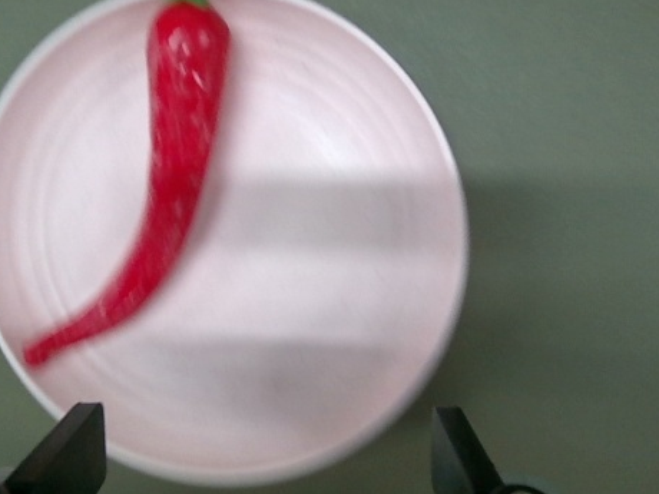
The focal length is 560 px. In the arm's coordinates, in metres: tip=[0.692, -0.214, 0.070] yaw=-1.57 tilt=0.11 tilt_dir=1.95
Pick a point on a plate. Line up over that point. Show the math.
Plate: pixel (302, 318)
Where the gripper would land: (297, 335)
Gap right in the image ≈ 0.002 m
Gap up in the image ≈ 0.007 m
Image right, in the arm's axes = (cos(yaw), sin(yaw)) = (cos(-1.57), sin(-1.57)) = (0.001, -1.000)
Image up, in the arm's axes = (-sin(yaw), cos(yaw)) = (1.000, 0.001)
Move = gap right × image right + gap up × image up = 0.002 × (0.001, -1.000) + 0.007 × (1.000, 0.001) = (0.007, -0.002) m
Target = tip + move = (0.692, -0.214) + (0.007, -0.002) = (0.699, -0.216) m
Length of the move = √(0.007² + (-0.002)²) = 0.007 m
Lined up to begin with (within 0.02 m)? 0.007 < 0.02, so yes
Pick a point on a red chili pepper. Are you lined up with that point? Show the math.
Red chili pepper: pixel (188, 36)
Where the gripper would land: (297, 335)
Gap right in the image ≈ -0.036 m
Gap up in the image ≈ 0.119 m
Image right, in the arm's axes = (cos(yaw), sin(yaw)) = (cos(-1.57), sin(-1.57)) = (0.001, -1.000)
Image up, in the arm's axes = (-sin(yaw), cos(yaw)) = (1.000, 0.001)
Move = gap right × image right + gap up × image up = -0.036 × (0.001, -1.000) + 0.119 × (1.000, 0.001) = (0.119, 0.036) m
Target = tip + move = (0.692, -0.214) + (0.119, 0.036) = (0.811, -0.178) m
Length of the move = √(0.119² + 0.036²) = 0.124 m
Lined up (within 0.02 m)? 0.124 ≥ 0.02, so no
